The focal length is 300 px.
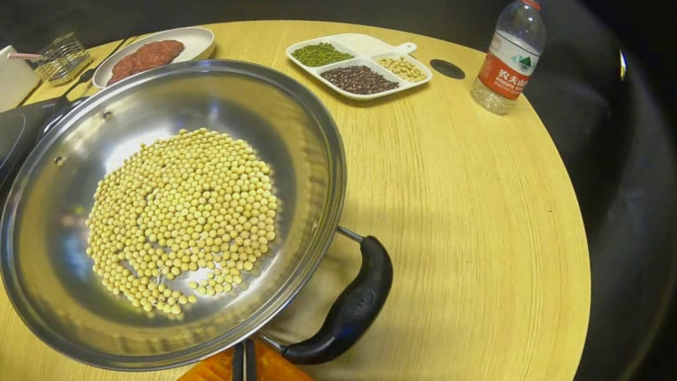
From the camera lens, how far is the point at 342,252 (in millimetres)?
206

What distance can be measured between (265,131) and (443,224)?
0.548ft

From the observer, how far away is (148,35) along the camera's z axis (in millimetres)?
456

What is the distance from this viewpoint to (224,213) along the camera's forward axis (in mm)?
189

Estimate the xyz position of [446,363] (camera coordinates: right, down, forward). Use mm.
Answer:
(92, 134, 168)

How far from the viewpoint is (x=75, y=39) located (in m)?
0.319

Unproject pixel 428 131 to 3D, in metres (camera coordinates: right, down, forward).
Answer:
(0.101, -0.073, 0.299)

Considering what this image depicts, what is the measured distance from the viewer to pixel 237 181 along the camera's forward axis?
7.99 inches

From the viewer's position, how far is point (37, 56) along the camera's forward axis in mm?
263

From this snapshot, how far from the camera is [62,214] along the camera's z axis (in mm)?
157

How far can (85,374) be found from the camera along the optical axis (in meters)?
0.113

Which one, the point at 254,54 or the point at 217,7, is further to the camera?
the point at 217,7

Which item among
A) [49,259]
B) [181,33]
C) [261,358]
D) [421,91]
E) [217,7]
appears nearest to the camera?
[261,358]

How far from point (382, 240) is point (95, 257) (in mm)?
224

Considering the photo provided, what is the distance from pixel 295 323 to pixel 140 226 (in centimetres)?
14.1

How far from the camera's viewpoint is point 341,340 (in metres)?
0.126

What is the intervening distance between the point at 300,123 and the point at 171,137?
4.90 inches

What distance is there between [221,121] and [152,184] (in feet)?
0.277

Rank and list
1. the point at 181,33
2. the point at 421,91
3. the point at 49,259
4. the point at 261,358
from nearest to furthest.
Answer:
1. the point at 261,358
2. the point at 49,259
3. the point at 421,91
4. the point at 181,33

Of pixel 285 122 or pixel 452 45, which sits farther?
pixel 452 45

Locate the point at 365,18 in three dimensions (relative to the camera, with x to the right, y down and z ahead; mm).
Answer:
(84, -378, 475)

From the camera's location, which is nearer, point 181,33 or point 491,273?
point 491,273

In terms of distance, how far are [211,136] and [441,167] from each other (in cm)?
21.3
